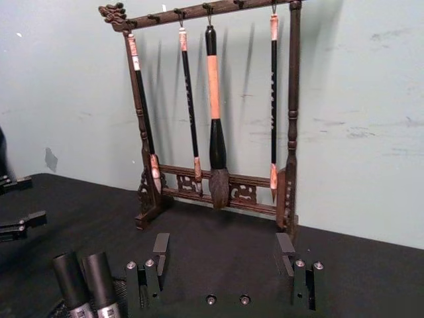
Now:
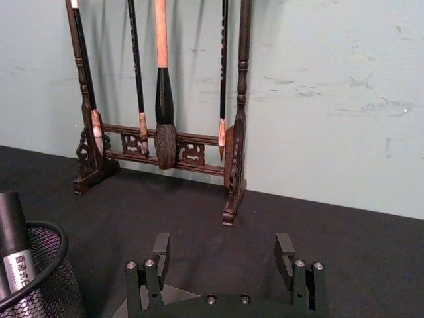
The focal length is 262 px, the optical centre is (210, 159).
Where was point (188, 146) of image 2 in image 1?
[240, 186]
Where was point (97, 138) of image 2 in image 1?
[155, 178]
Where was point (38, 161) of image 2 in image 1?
[102, 194]
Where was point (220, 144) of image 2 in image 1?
[272, 187]
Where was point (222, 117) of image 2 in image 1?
[274, 162]
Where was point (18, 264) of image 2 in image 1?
[108, 316]
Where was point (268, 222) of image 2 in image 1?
[324, 263]
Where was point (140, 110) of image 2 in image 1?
[195, 155]
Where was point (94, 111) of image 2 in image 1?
[153, 155]
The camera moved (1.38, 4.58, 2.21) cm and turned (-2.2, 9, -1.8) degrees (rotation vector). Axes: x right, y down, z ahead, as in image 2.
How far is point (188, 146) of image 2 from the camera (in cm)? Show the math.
In image 1: (240, 186)
Lens distortion: small
With the camera's turn undone = (240, 186) rotated by (2.2, -9, 1.8) degrees = (198, 176)
Shift in y = 176 − 146 = 30 px
Pixels from centre = 176 − 159 = 17 px
Depth = (focal length × move down − pixels from centre × move ahead) ÷ shift = (262 × 4.58 − 17 × 2.21) ÷ 30 = (1199.96 − 37.57) ÷ 30 = 1162.39 ÷ 30 = 38.7 cm
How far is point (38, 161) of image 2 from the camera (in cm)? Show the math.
In image 1: (102, 194)
Lens distortion: small
With the camera's turn undone = (102, 194) rotated by (2.2, -9, 1.8) degrees = (50, 182)
Shift in y = 182 − 161 = 21 px
Pixels from centre = 182 − 159 = 23 px
Depth = (focal length × move down − pixels from centre × move ahead) ÷ shift = (262 × 4.58 − 23 × 2.21) ÷ 21 = (1199.96 − 50.83) ÷ 21 = 1149.13 ÷ 21 = 54.7 cm
